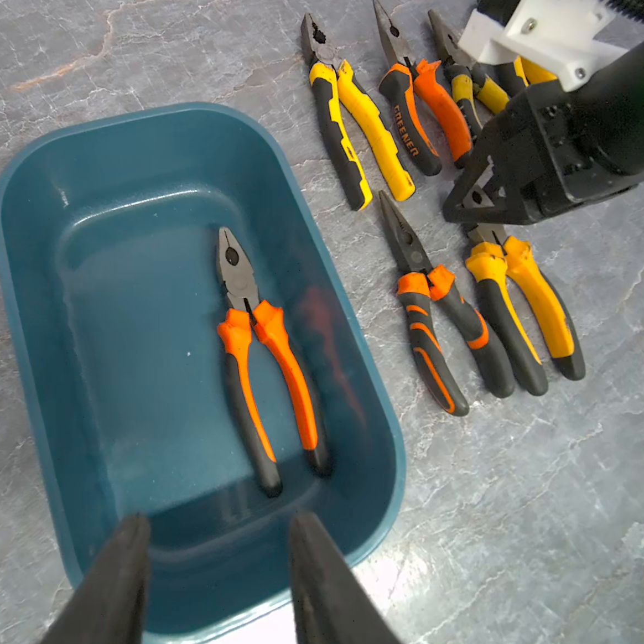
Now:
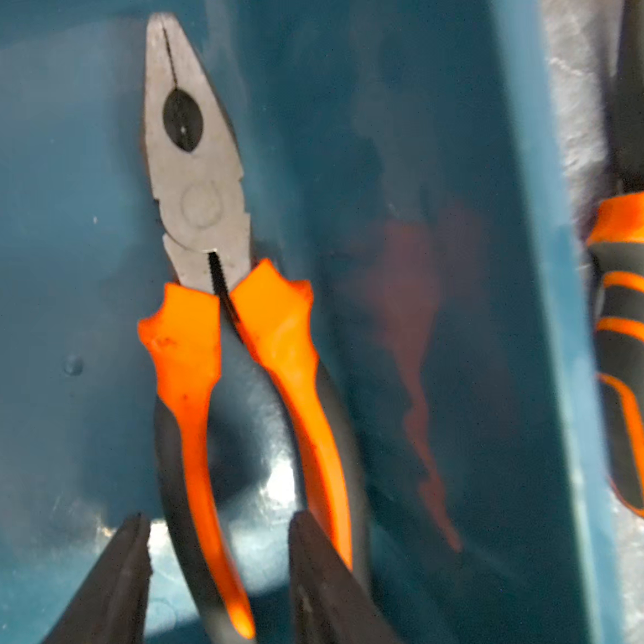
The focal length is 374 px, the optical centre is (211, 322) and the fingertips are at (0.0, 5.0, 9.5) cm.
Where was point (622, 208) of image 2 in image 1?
[402, 281]
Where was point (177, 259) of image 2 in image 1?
[232, 300]
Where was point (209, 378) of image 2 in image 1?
[247, 342]
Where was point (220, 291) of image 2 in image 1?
[248, 311]
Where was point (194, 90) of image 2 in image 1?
[235, 247]
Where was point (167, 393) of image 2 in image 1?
[231, 347]
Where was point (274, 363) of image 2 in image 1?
[270, 335]
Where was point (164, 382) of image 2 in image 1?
[229, 343]
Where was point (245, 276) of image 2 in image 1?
[257, 305]
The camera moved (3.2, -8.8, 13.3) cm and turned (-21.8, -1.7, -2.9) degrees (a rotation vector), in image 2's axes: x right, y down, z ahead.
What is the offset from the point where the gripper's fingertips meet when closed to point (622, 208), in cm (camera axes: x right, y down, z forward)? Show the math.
In image 1: (402, 281)
Lens distortion: small
Without the rotation = (402, 281) rotated by (21.8, 1.7, 2.9) degrees = (447, 133)
Parallax in x = 447 - 622 = -175 px
Pixels from centre = 447 - 211 = 236 px
Depth = (focal length · move right - pixels from centre · move ahead) / parallax = (374 · 3.2 - 236 · 13.3) / (-175) = (1196.8 - 3138.8) / (-175) = -1942 / (-175) = 11.1 cm
Right of the camera ≈ 12.2 cm
Down from the camera ≈ -3.2 cm
Offset = (right, down, depth) - fingertips = (12.2, -3.2, 11.1) - (0.0, 5.0, 9.5) = (12.2, -8.2, 1.6) cm
Between the fingers? no
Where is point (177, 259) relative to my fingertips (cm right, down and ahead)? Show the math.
In image 1: (232, 300)
Lens distortion: small
Without the rotation = (232, 300) rotated by (21.8, 1.7, 2.9) degrees = (251, 148)
Parallax in y = 148 - 259 = -111 px
Pixels from centre = 148 - 322 = -174 px
Depth = (focal length · move down - pixels from centre · move ahead) / parallax = (374 · (-8.8) - (-174) · 13.3) / (-111) = (-3291.2 - (-2314.2)) / (-111) = -977 / (-111) = 8.8 cm
Right of the camera = (x - centre x) · depth / focal length = (177 - 211) · 8.8 / 374 = -0.8 cm
Down from the camera = (y - centre y) · depth / focal length = (259 - 322) · 8.8 / 374 = -1.5 cm
Offset = (right, down, depth) - fingertips = (-0.8, -1.5, 8.8) - (0.0, 5.0, 9.5) = (-0.8, -6.5, -0.7) cm
Between the fingers? no
